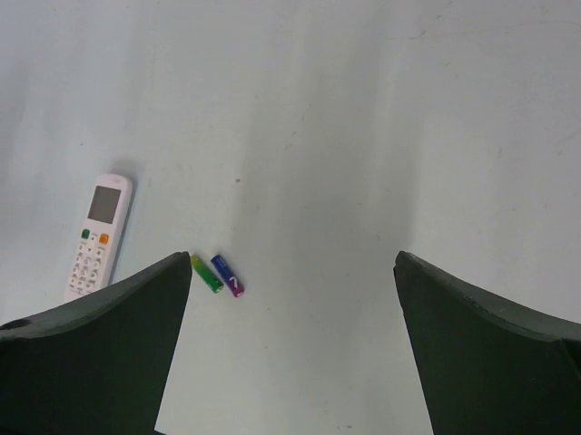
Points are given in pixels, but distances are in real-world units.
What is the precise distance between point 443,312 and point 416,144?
22.5cm

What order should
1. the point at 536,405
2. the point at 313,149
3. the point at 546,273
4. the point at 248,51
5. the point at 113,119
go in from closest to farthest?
1. the point at 536,405
2. the point at 546,273
3. the point at 313,149
4. the point at 248,51
5. the point at 113,119

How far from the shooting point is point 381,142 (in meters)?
0.31

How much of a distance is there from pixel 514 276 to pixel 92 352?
10.93 inches

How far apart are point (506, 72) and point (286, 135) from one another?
0.19 m

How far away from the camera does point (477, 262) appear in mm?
270

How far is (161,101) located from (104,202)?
0.410 ft

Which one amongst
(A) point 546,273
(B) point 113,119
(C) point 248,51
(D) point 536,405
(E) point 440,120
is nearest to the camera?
(D) point 536,405

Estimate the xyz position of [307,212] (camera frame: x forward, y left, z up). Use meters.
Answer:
(0.319, -0.011, 0.007)

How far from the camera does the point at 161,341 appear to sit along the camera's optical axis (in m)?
0.12

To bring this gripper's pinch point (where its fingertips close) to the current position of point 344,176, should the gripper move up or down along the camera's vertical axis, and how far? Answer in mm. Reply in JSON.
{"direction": "up", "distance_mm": 55}

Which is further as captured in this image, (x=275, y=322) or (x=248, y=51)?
(x=248, y=51)

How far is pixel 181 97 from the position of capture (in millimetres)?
382

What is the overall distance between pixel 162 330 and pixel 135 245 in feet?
0.93

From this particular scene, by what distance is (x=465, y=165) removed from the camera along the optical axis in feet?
0.93

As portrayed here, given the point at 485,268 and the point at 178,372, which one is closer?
the point at 485,268

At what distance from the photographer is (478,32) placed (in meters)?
0.30

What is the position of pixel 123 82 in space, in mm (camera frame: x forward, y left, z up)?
(412, 201, 162)

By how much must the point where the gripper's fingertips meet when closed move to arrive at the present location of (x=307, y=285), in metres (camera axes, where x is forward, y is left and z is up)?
(0.159, -0.012, -0.040)

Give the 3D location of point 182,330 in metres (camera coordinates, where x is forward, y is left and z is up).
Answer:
(0.340, 0.108, -0.106)

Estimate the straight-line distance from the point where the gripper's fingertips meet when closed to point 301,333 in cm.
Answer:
17.5

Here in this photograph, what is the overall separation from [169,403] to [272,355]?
0.12m

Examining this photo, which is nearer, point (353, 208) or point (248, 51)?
point (353, 208)

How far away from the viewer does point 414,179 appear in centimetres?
29.4

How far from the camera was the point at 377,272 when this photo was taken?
0.29 metres

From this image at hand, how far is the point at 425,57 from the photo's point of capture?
307 mm

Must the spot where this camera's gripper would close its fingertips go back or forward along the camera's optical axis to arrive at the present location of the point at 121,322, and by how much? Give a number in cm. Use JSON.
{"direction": "back", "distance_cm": 5.9}
